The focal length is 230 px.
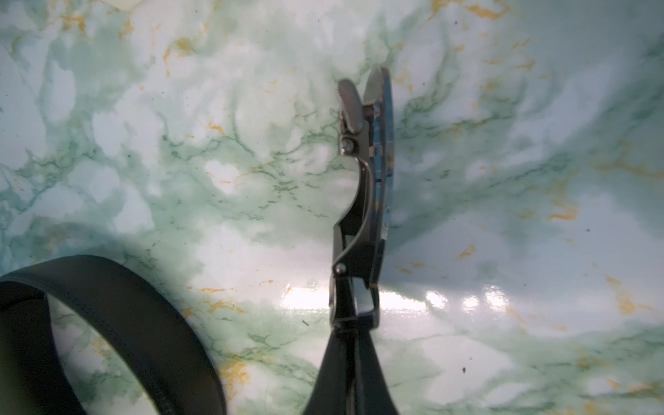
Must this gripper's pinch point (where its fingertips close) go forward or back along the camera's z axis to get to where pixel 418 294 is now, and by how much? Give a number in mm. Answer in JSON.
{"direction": "forward", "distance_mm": 20}

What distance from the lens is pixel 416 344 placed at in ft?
0.392

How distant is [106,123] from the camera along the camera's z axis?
0.144 m

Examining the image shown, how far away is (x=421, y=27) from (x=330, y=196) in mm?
78

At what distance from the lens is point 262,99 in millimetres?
117

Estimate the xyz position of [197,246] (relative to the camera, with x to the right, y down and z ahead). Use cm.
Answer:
(-9.0, 2.5, 14.4)

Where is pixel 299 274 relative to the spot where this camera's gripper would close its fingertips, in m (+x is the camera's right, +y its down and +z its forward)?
(-0.025, -0.014, 0.034)

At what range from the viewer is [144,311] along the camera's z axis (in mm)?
146

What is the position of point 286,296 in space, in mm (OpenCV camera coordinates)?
(-32, 50, 134)

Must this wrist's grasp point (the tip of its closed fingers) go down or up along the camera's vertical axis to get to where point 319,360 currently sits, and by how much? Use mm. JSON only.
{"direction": "down", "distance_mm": 35}

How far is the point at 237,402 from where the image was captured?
158 mm

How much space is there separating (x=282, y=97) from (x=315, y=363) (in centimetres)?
14.0

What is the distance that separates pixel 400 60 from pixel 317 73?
1.47 inches

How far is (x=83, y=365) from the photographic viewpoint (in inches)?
7.51

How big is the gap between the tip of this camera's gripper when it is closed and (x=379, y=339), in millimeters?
38

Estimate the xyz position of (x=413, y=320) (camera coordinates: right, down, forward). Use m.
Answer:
(0.036, 0.055, 0.118)

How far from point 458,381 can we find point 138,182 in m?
0.212

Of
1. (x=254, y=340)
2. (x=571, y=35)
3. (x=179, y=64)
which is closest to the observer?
(x=571, y=35)

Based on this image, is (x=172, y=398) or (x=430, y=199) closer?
(x=430, y=199)

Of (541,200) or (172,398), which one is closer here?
(541,200)

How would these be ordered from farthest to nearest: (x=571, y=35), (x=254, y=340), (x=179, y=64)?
(x=254, y=340) > (x=179, y=64) > (x=571, y=35)

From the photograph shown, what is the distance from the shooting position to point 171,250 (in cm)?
14.9

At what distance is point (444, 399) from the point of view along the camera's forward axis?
121mm

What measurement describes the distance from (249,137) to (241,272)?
0.242ft

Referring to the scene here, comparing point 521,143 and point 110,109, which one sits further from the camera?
point 110,109

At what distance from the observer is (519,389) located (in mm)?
111

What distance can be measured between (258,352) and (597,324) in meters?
0.173
